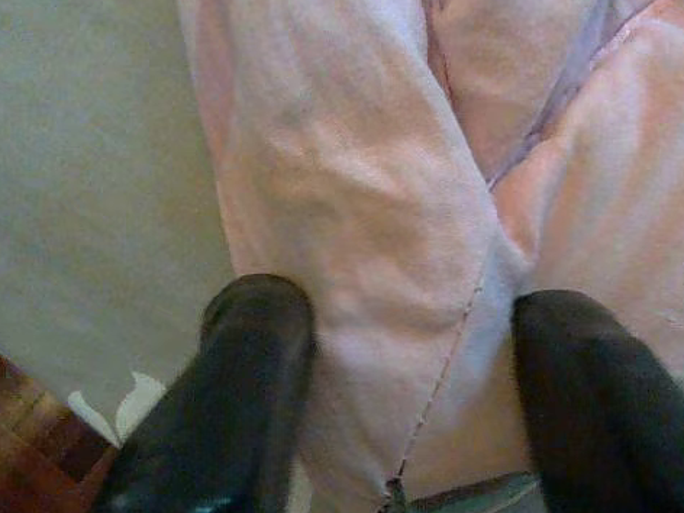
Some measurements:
> Less than 5cm from the camera: is that where the spot at (615,413) is?
No
> Give me the depth of the spot at (102,192). Round it.
11cm
> Do you think the spot at (100,138) or the spot at (578,19) is closer to the camera?
The spot at (578,19)
> Estimate the camera's range to the spot at (307,348). Round it.
9cm
> Quick one: depth of the spot at (612,303)? Round it.
9cm
> What's the range from the camera to the spot at (209,284)? Round it.
11cm
> How far does the spot at (100,138) sit from the spot at (102,192)? Round it.
1cm
